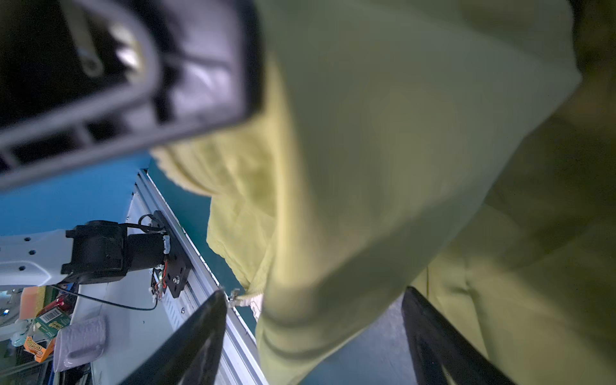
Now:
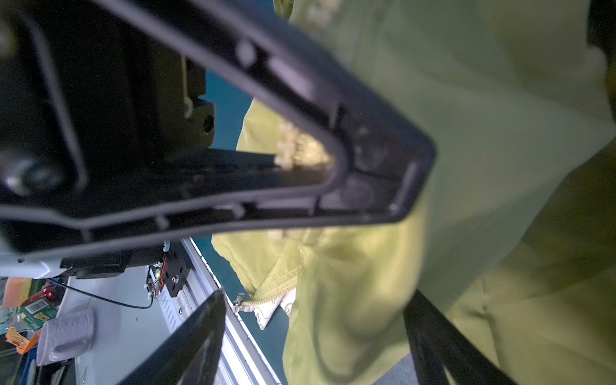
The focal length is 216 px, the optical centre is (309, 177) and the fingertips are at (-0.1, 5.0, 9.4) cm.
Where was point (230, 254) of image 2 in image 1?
[224, 250]
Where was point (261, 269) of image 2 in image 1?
[254, 263]
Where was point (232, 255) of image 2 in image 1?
[226, 251]
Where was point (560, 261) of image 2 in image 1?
[540, 229]
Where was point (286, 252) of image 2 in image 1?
[275, 243]
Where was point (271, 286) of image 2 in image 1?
[263, 279]
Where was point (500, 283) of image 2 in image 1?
[483, 257]
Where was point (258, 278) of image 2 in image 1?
[251, 271]
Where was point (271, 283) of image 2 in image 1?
[262, 275]
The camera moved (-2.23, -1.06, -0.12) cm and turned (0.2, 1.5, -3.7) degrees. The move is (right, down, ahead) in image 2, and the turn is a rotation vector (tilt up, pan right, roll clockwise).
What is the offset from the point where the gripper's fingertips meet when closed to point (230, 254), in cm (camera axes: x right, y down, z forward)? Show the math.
Same point in image 1: (224, 250)
Lens distortion: small
Corrected for the turn = (224, 250) rotated by (-0.2, -1.5, 3.7) degrees = (213, 246)
Parallax in x = 213 - 230 = -17 px
Pixels from centre = 213 - 309 = -96 px
Depth = (focal length × move right - pixels from centre × move ahead) / parallax = (216 × (-2.23) - (-96) × (-0.12)) / (-17) = (-481.68 - 11.52) / (-17) = -493.2 / (-17) = 29.0 cm
Right of the camera ≈ -10.8 cm
Down from the camera ≈ 9.7 cm
Offset = (right, down, depth) - fingertips = (-10.8, 9.7, 29.0) - (-0.1, 5.0, 9.4) = (-10.7, 4.7, 19.6) cm
Between the fingers? no
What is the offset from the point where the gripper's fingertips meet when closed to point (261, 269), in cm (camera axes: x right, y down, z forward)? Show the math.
Same point in image 1: (254, 263)
Lens distortion: small
Corrected for the turn = (254, 263) rotated by (-0.2, -1.5, 3.7) degrees = (242, 261)
Parallax in x = 242 - 261 = -19 px
Pixels from centre = 242 - 309 = -67 px
Depth = (focal length × move right - pixels from centre × move ahead) / parallax = (216 × (-2.23) - (-67) × (-0.12)) / (-19) = (-481.68 - 8.04) / (-19) = -489.72 / (-19) = 25.8 cm
Right of the camera ≈ -5.8 cm
Down from the camera ≈ 10.4 cm
Offset = (right, down, depth) - fingertips = (-5.8, 10.4, 25.8) - (-0.1, 5.0, 9.4) = (-5.7, 5.4, 16.4) cm
Between the fingers? no
